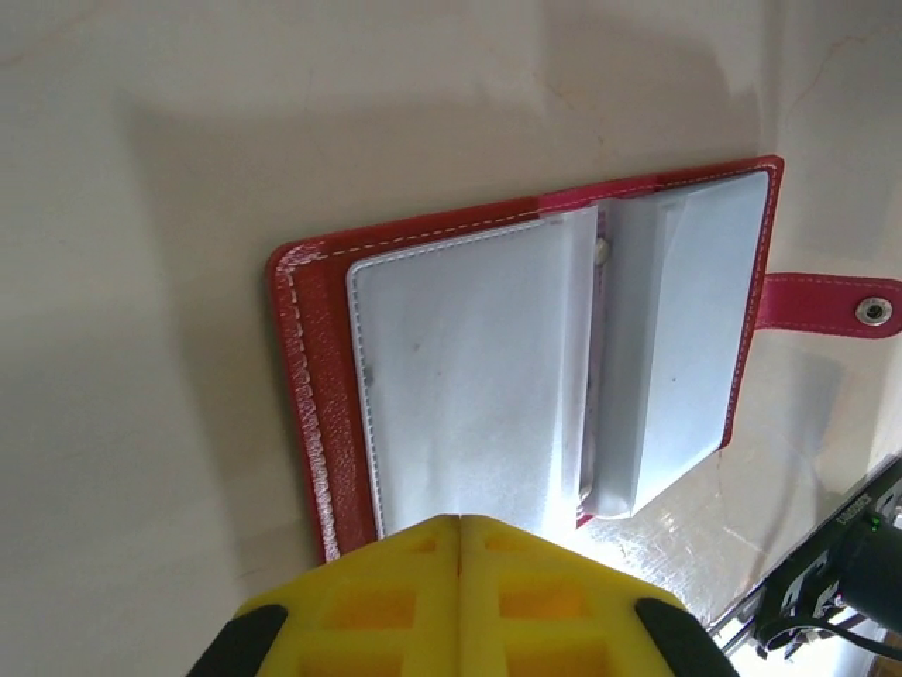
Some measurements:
Q: What is the lateral distance, with direction, from the gripper tips to the card holder at (x=303, y=411)? A rough figure will do. Write numbers in words.
A: Left: twenty-seven millimetres.
Q: Distance of the small shiny metal stud at (x=875, y=310) from the lens? A rough figure will do. Write numbers in words.
A: One hundred eighty-one millimetres.
Q: What translation, sideways and vertical only, points the jaws at the small shiny metal stud at (x=875, y=310)? A rough figure will do. Write numbers in words.
A: Right: one hundred thirty-seven millimetres / up: two millimetres.
Q: how far forward must the claw go to be level with the card holder at (x=303, y=411)
A rough figure will do. Write numbers in words.
A: Twelve millimetres.
